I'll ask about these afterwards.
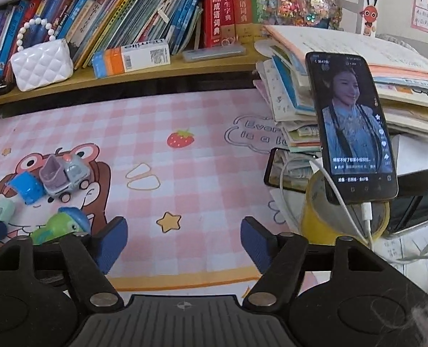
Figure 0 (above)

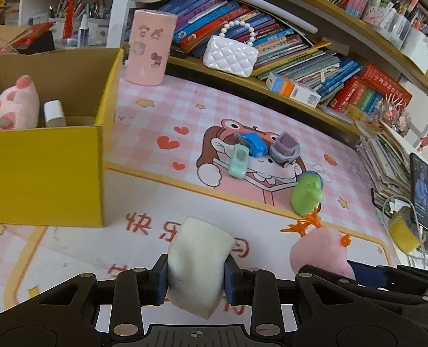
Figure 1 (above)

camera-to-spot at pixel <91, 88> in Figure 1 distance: 0.311m
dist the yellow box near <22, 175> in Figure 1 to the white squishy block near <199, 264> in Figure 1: 0.154m
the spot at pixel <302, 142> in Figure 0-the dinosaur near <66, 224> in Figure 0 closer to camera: the dinosaur near <66, 224> in Figure 0
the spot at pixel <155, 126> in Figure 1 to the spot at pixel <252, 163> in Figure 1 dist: 0.167m
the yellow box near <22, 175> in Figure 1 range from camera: 0.148m
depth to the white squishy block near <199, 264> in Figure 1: 0.127m
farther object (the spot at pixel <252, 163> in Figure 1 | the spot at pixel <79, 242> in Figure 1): the spot at pixel <252, 163> in Figure 1
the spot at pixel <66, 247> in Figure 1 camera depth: 0.191m
